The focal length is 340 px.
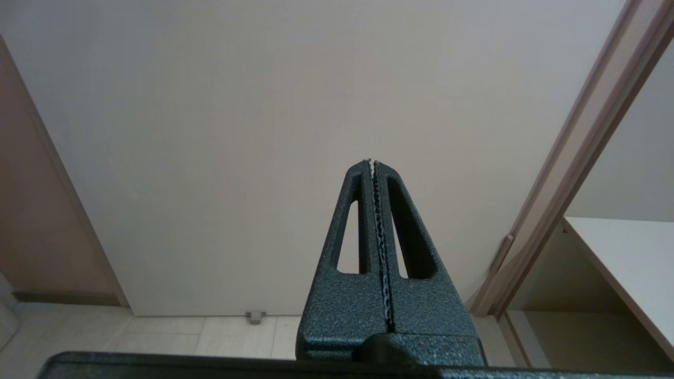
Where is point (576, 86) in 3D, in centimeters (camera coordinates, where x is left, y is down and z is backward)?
(-39.6, -17.8, -56.0)

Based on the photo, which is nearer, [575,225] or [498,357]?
[575,225]

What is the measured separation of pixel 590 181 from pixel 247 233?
70.6 cm

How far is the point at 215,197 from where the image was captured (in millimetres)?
692

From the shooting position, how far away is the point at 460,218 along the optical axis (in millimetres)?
747

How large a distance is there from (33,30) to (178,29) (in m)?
0.213

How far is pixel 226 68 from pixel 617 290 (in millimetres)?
765

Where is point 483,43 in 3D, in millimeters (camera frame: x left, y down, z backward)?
(-221, -229, -516)

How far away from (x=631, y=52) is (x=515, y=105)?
0.559 feet

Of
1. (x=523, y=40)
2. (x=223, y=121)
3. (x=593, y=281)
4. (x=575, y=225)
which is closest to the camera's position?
(x=523, y=40)

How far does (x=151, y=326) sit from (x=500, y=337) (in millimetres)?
954

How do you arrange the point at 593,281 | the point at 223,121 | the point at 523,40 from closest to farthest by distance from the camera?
the point at 523,40, the point at 223,121, the point at 593,281

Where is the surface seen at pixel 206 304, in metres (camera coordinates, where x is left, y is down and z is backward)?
(0.354, 0.299, -0.912)

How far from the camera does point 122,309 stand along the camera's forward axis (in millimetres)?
941

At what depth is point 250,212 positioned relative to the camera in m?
0.720

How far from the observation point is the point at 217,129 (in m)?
0.600

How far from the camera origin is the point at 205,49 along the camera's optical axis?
0.515m

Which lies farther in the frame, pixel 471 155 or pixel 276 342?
pixel 276 342

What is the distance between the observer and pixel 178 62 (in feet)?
1.728

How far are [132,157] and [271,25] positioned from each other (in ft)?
1.187

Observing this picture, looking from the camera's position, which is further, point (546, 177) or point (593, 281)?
point (593, 281)

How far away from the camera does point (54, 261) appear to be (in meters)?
0.868

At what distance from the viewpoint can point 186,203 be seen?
69.9 centimetres
